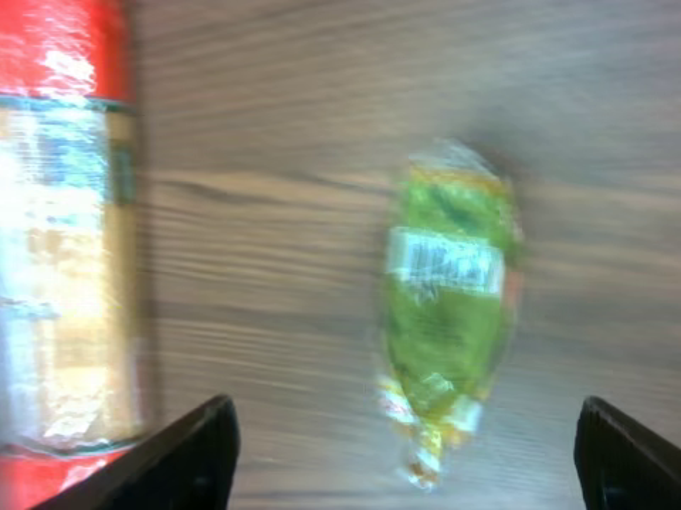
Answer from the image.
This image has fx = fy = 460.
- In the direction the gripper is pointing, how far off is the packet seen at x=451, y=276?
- around 87 millimetres
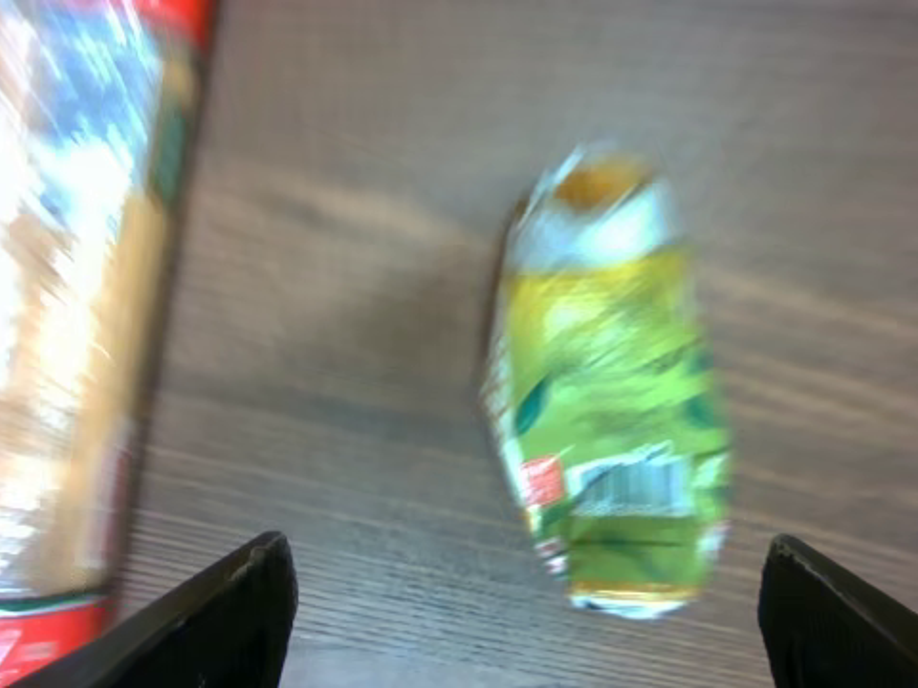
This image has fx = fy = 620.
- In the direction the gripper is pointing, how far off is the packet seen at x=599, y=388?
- around 83 millimetres
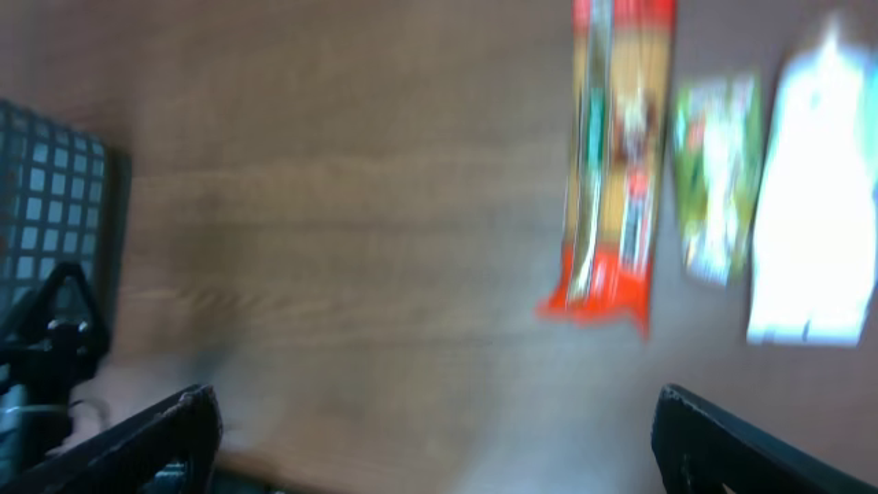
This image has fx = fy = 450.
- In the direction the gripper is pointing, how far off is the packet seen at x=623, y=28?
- around 342 millimetres
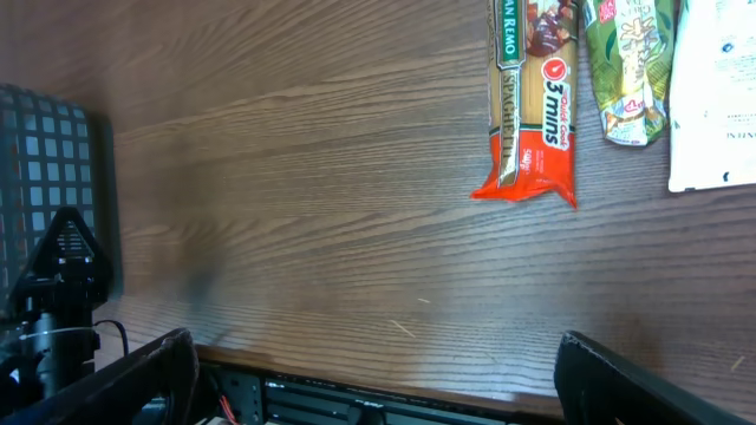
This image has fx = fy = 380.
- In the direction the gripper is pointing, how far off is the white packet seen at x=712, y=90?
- around 214 millimetres
